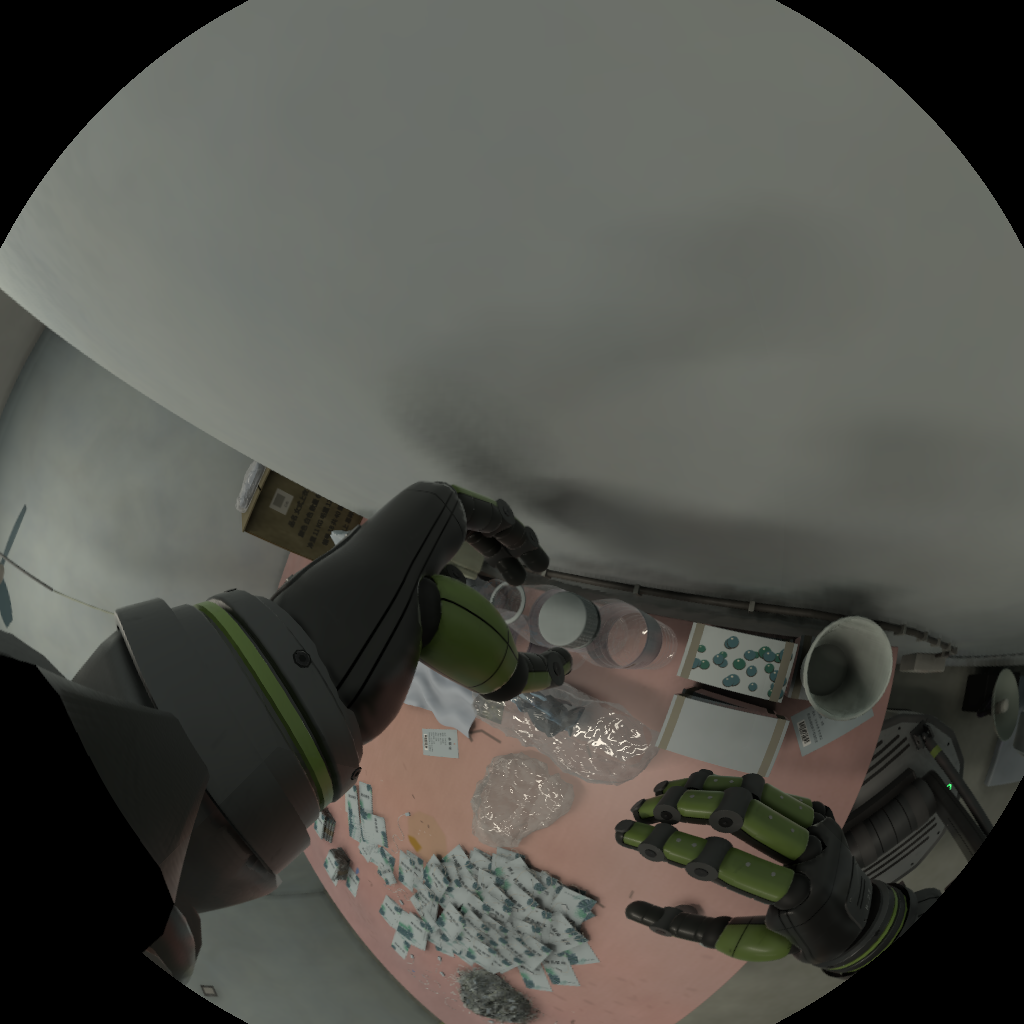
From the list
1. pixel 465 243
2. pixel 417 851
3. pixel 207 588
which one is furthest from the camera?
pixel 207 588

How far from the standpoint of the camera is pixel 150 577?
0.926 m

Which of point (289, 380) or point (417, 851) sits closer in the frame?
point (289, 380)

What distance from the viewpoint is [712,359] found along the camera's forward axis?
2.73 inches

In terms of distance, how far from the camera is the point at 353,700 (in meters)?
0.061

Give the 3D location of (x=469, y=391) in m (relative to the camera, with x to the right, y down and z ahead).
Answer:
(-0.015, -0.044, 0.121)

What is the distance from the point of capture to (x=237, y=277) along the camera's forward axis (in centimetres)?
7.7

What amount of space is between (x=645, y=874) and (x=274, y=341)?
57.3 cm

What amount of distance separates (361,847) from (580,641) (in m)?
0.813

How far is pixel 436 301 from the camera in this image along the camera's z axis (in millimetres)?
81

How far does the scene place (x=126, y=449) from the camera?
81.5 cm

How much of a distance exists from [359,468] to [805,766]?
52.9 cm

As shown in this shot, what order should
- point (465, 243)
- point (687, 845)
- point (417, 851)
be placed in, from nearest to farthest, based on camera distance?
point (465, 243) < point (687, 845) < point (417, 851)

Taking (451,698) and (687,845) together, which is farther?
(451,698)

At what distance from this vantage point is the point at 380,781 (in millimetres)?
522

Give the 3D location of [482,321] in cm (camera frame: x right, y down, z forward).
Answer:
(-0.8, -5.2, 8.5)

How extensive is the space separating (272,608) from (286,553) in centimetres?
176.9

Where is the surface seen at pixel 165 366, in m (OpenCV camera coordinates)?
(-0.293, -0.123, 0.169)

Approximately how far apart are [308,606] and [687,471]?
0.432 ft

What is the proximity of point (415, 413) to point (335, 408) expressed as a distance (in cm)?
5.8

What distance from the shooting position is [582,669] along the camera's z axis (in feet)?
1.344

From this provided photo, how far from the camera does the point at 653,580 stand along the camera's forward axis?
1.066 ft

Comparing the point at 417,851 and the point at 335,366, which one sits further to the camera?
the point at 417,851
